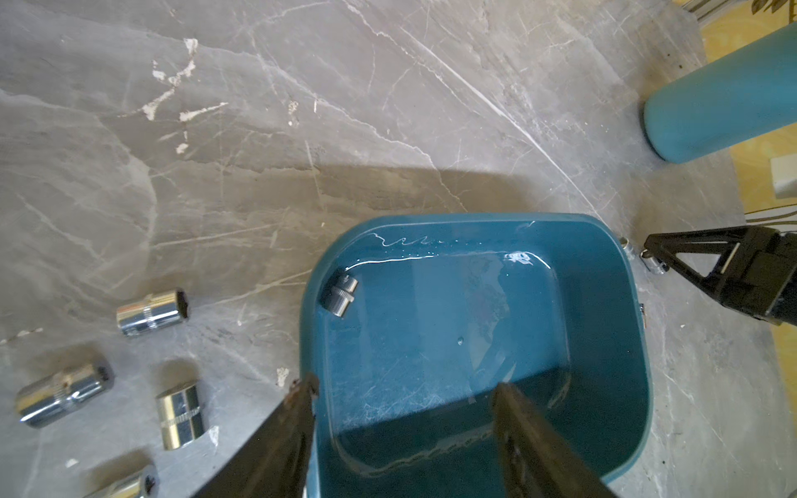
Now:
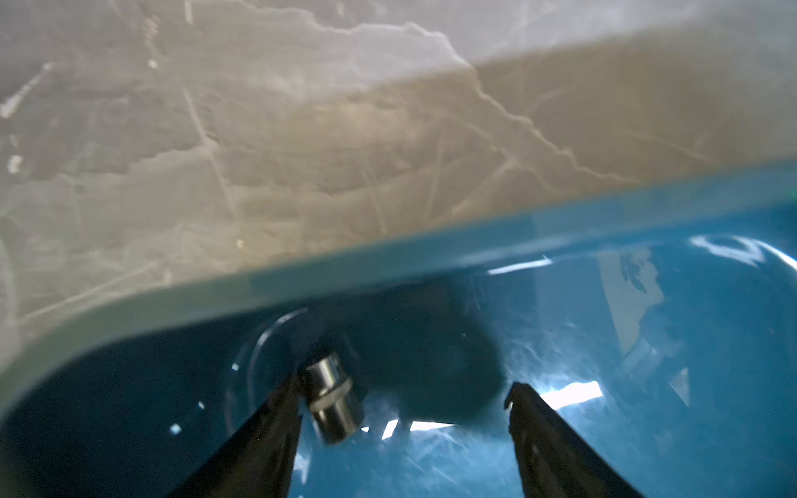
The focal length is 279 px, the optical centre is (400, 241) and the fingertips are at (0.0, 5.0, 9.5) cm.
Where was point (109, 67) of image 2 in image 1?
[263, 116]
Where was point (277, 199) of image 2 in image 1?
[346, 206]
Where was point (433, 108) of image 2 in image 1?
[422, 183]
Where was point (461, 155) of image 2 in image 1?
[432, 205]
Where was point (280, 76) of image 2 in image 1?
[357, 150]
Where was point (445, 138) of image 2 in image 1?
[426, 197]
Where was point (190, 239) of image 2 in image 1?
[294, 217]
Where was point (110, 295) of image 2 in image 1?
[231, 239]
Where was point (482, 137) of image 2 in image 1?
[441, 200]
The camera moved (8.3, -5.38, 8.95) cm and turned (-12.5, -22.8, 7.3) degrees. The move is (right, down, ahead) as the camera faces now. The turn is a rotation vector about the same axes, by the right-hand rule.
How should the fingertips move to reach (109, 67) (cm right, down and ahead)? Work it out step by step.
Same point in image 1: (263, 116)
Lens distortion: small
Without the rotation = (263, 116) rotated by (12.5, 22.8, -7.3) degrees = (358, 67)
Shift in x = 358 - 109 = 249 px
Pixels from centre = 358 - 400 = -42 px
Depth = (focal length · move right - pixels from centre · move ahead) / shift = (279 · 8.3 - (-42) · 8.95) / 249 = (2315.7 - (-375.9)) / 249 = 2691.6 / 249 = 10.8 cm
Right of the camera ≈ -11.3 cm
Down from the camera ≈ -6.3 cm
From the fingertips = (right, down, depth) - fingertips = (-11.3, -6.3, 10.8) - (0.0, 5.0, 9.5) = (-11.3, -11.3, 1.3) cm
Between the fingers? no
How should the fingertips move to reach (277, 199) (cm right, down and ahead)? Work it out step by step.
Same point in image 1: (346, 206)
Lens distortion: small
Without the rotation = (346, 206) rotated by (12.5, 22.8, -7.3) degrees = (450, 141)
Shift in x = 450 - 277 = 173 px
Pixels from centre = 450 - 400 = 50 px
Depth = (focal length · move right - pixels from centre · move ahead) / shift = (279 · 8.3 - 50 · 8.95) / 173 = (2315.7 - 447.5) / 173 = 1868.2 / 173 = 10.8 cm
Right of the camera = (x - centre x) · depth / focal length = (277 - 400) · 10.8 / 279 = -4.8 cm
Down from the camera = (y - centre y) · depth / focal length = (199 - 241) · 10.8 / 279 = -1.6 cm
From the fingertips = (right, down, depth) - fingertips = (-4.8, -1.6, 10.8) - (0.0, 5.0, 9.5) = (-4.8, -6.6, 1.3) cm
Between the fingers? no
